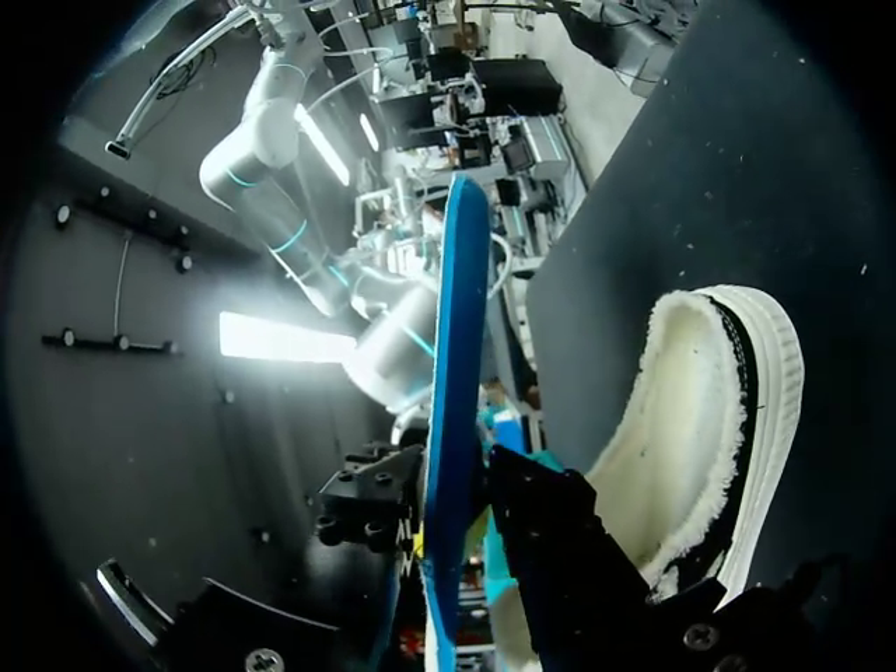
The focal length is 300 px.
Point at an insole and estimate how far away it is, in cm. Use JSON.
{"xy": [455, 350], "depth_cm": 7.6}
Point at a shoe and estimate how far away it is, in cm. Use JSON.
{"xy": [700, 419], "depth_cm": 10.5}
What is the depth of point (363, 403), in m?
5.165
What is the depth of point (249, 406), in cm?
254.6
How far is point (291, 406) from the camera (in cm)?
325.0
